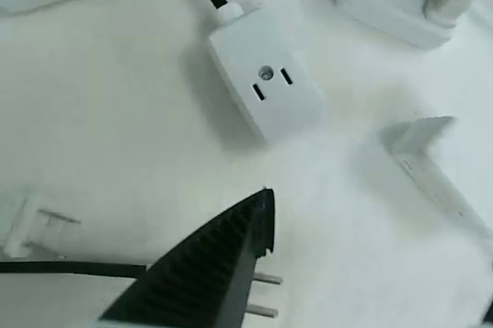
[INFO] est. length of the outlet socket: 5.0 centimeters.
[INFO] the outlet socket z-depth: 15.8 centimeters.
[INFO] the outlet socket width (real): 2.8 centimeters.
